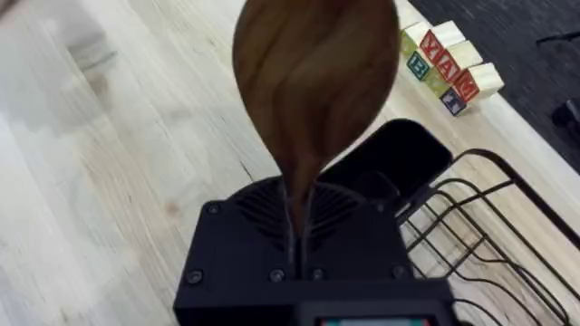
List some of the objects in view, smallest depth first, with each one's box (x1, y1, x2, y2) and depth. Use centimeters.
1. wooden alphabet block: [454, 63, 504, 103]; 34.8 cm
2. black wire basket: [398, 149, 580, 325]; 35.3 cm
3. wooden alphabet block: [436, 41, 483, 84]; 35.7 cm
4. wooden alphabet block: [420, 21, 466, 64]; 36.4 cm
5. wooden alphabet block: [440, 87, 467, 116]; 38.9 cm
6. wooden alphabet block: [424, 69, 451, 98]; 39.6 cm
7. wooden alphabet block: [401, 22, 429, 59]; 39.6 cm
8. wooden alphabet block: [407, 49, 433, 81]; 40.2 cm

